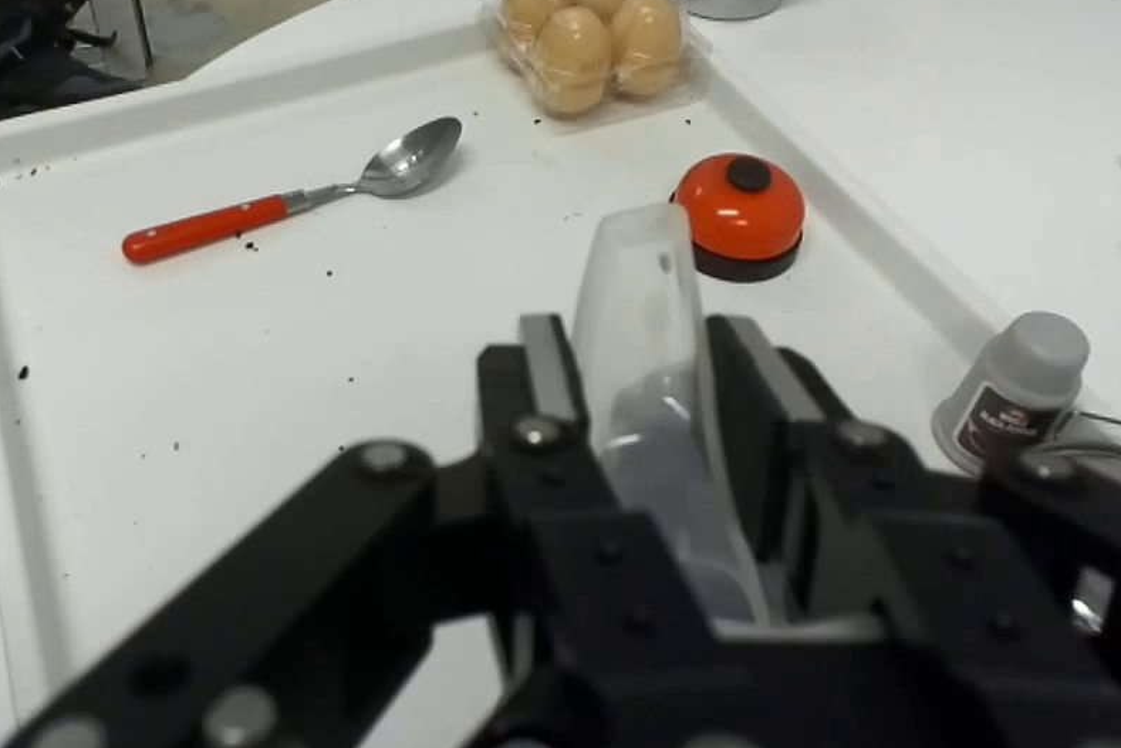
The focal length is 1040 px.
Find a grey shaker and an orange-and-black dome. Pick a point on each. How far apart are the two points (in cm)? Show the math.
Grey shaker: pixel (1017, 390), depth ~ 41.1 cm
Orange-and-black dome: pixel (740, 211), depth ~ 50.6 cm
Offset in the image plane ~ 11.2 cm
Depth offset = 50.6 - 41.1 = 9.5 cm
Distance = sqrt(offset in the image plane**2 + depth offset**2) = sqrt(11.2**2 + 9.5**2) = 14.7 cm
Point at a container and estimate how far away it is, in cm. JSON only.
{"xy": [645, 302], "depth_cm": 18.9}
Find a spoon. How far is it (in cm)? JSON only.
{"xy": [407, 161], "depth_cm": 56.6}
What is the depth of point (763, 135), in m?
0.596
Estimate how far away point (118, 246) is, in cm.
54.9
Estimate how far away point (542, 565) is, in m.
0.098
